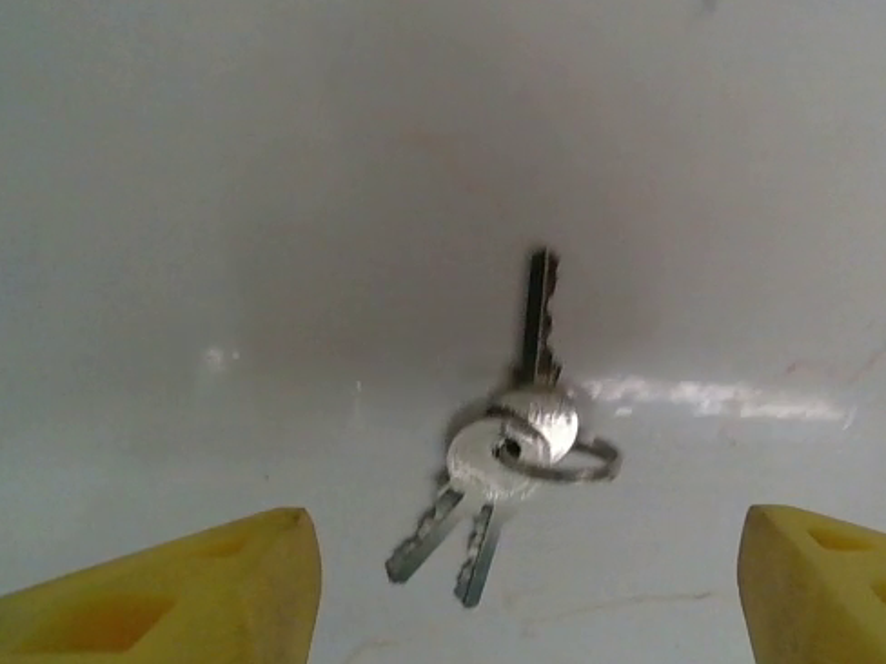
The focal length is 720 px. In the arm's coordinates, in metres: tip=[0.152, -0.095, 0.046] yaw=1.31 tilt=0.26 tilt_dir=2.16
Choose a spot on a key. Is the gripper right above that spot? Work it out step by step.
Key: at (482, 487)
Spot straight below the gripper: (492, 422)
Offset right in the image: about -0.002 m
Offset up in the image: about -0.014 m
Image right, in the arm's axes = (cos(yaw), sin(yaw)) = (cos(1.31), sin(1.31)) = (0.258, 0.966)
Image up, in the arm's axes = (-sin(yaw), cos(yaw)) = (-0.966, 0.258)
Move = offset right * image right + offset up * image up = -0.002 * (0.258, 0.966) + (-0.014) * (-0.966, 0.258) = (0.013, -0.006) m
Goal = tip + move = (0.152, -0.095) + (0.013, -0.006) = (0.165, -0.101) m
Distance to move = sqrt(0.013^2 + (-0.006)^2) = 0.014 m
Lined up (within 0.02 m)? 0.014 < 0.02, so yes
